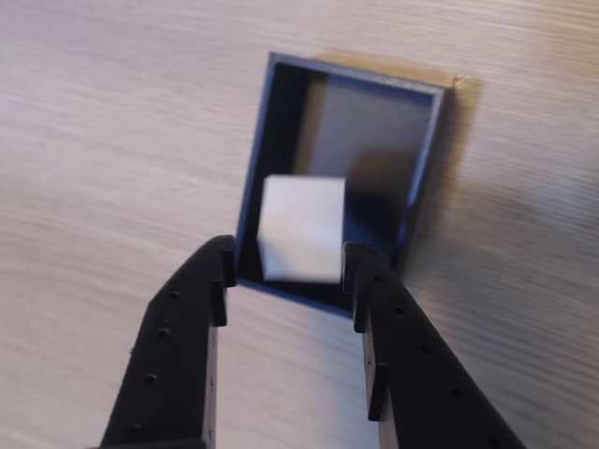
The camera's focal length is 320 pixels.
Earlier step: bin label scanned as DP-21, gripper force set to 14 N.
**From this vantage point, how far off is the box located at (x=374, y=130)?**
5.4 inches

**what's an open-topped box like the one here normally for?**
holding small items

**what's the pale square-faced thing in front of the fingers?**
a white block

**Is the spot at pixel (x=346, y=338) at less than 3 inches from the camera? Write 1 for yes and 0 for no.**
0

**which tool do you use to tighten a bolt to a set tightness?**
a torque wrench

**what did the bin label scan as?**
The bin label scanned as DP-21.

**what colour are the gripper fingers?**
The gripper fingers are black.

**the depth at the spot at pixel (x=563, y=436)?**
5.3 inches

